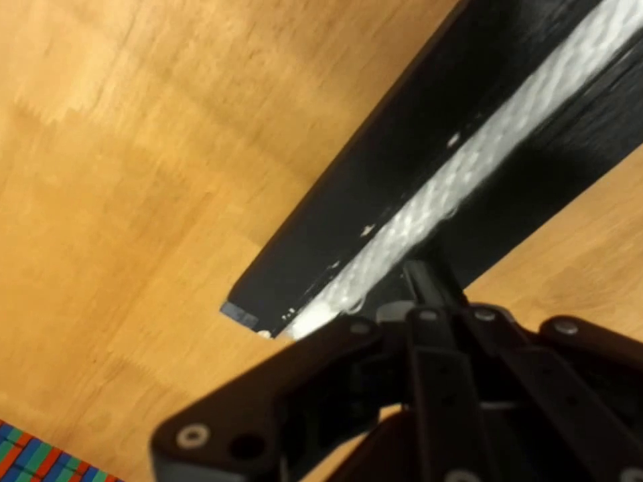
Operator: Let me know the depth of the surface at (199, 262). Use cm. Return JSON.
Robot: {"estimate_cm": 27.3}
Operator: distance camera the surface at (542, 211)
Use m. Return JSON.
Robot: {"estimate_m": 0.160}
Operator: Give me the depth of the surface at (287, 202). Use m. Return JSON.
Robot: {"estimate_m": 0.242}
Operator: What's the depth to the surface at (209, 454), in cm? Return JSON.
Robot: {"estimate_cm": 8.2}
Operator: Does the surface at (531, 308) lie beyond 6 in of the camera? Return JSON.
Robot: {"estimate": true}
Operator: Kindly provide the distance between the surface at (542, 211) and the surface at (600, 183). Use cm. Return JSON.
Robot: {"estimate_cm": 7.0}
